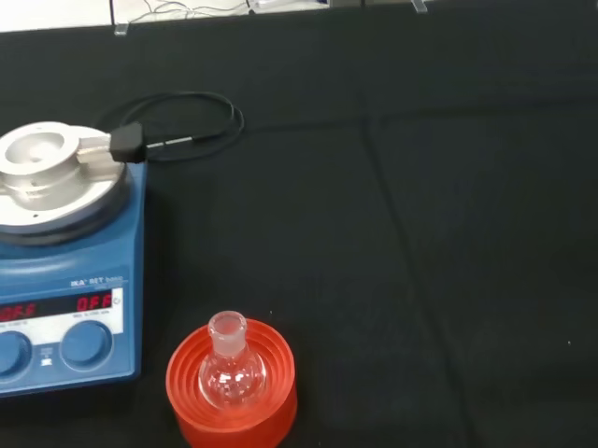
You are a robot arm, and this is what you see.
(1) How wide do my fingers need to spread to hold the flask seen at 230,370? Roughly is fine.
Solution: 4cm
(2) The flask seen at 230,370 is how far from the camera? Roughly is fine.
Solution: 41cm
